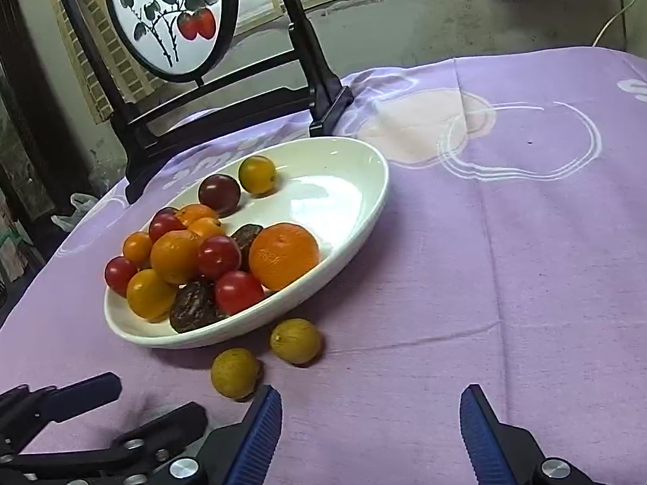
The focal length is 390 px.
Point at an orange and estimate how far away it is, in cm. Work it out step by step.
Pixel: (283, 253)
Opposite edges: (253, 274), (310, 232)
Apparent size = sqrt((310 - 253)^2 + (274 - 232)^2) = 71 px
Actual size: about 4.3 cm
Depth = focal length * actual size / apparent size = 390 * 4.3 / 71 = 23.6 cm
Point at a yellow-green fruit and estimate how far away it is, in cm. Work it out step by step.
Pixel: (298, 342)
Opposite edges: (279, 324), (313, 358)
Apparent size = sqrt((313 - 279)^2 + (358 - 324)^2) = 48 px
Actual size: about 2.6 cm
Depth = focal length * actual size / apparent size = 390 * 2.6 / 48 = 21.1 cm
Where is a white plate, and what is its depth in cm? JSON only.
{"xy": [332, 182], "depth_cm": 32.7}
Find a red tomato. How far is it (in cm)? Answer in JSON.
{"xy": [238, 290], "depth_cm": 22.2}
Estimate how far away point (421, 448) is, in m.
0.161
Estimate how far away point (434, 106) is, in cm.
37.8
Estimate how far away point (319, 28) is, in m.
0.889
